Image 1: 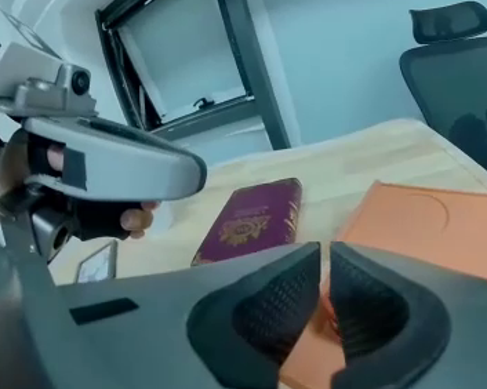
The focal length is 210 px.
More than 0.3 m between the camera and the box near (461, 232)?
No.

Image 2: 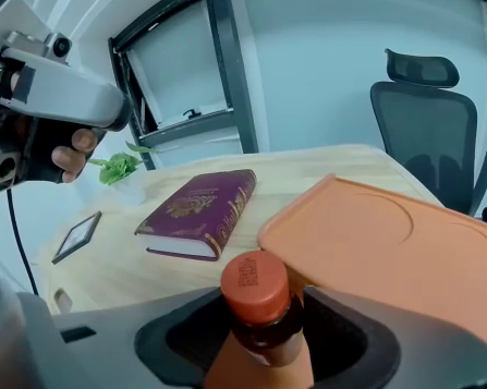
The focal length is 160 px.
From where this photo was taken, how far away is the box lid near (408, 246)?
Around 0.09 m.

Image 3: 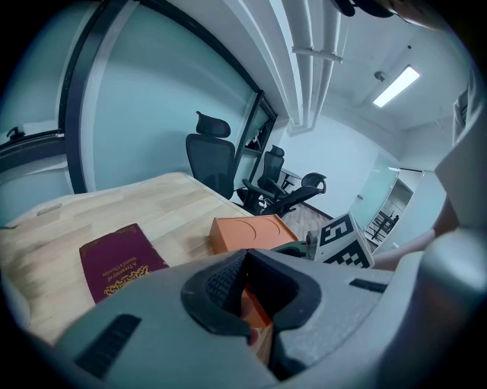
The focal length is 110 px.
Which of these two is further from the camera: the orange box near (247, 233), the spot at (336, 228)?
That would be the orange box near (247, 233).

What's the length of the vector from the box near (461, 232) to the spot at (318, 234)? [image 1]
It's about 0.23 m.

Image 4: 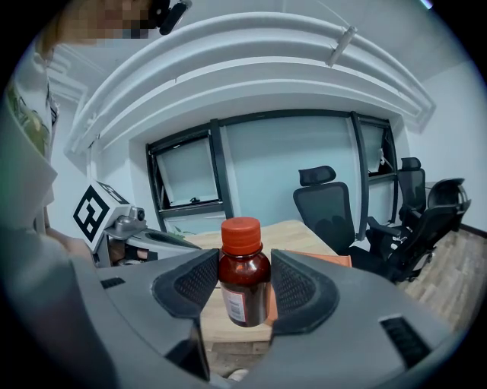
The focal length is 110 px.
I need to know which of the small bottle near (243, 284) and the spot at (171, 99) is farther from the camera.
Looks like the spot at (171, 99).

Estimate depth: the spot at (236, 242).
0.09 m from the camera.

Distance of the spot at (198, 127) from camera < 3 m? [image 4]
Yes.

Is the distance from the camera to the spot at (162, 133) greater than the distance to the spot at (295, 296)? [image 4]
Yes.

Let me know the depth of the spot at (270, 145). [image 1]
Approximately 1.15 m.

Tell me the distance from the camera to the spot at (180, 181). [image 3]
Estimated at 0.56 m.

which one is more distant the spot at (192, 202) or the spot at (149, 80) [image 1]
That would be the spot at (149, 80).

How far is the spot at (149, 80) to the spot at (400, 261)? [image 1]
About 1.64 m.

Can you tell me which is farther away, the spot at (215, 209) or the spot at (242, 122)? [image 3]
Farther: the spot at (242, 122)

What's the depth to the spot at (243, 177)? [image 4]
1.21 m.

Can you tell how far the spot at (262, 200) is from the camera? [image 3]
1.47 m.

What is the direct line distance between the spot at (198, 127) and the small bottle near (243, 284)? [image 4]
Looks like 1.38 m.

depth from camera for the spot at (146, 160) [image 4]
Its depth is about 1.14 m.

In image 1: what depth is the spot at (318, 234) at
Its depth is about 0.36 m.

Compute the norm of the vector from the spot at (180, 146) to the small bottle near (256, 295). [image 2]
Just about 1.29 m.

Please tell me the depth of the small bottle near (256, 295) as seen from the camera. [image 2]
Looks like 0.08 m.

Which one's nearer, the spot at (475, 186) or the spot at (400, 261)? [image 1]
It looks like the spot at (400, 261) is nearer.

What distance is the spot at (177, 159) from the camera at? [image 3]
That's 0.92 m.

